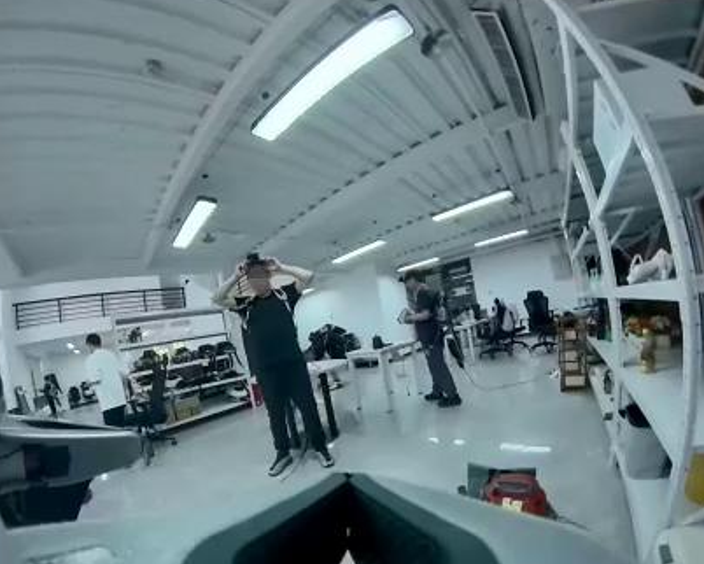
**What's the distance to the vacuum cleaner at column 513, row 494 from the camera position? Tell me briefly.**
About 0.57 m from the camera.

**Is pixel column 352, row 211 farther from the camera than pixel column 570, row 452, or is it the other way around? Tell me briefly.**
Pixel column 352, row 211.

**How far away from the viewer does pixel column 221, row 204 sit? Tell me briefly.**
3.14 m, roughly.

